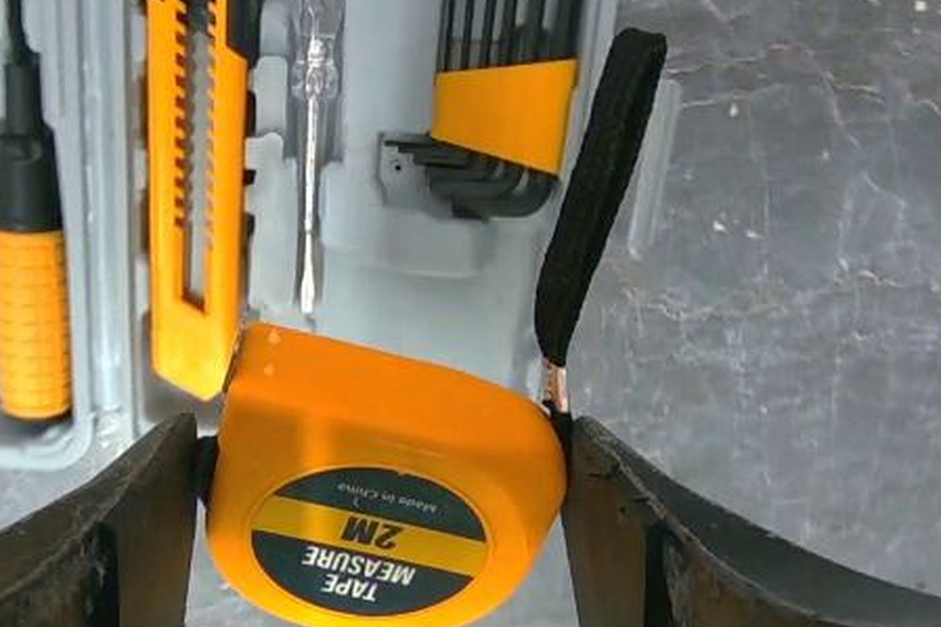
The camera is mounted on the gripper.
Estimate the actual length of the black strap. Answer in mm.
Looks like 50 mm.
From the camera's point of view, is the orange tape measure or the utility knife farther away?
That's the utility knife.
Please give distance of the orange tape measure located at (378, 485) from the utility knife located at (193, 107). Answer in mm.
~120 mm
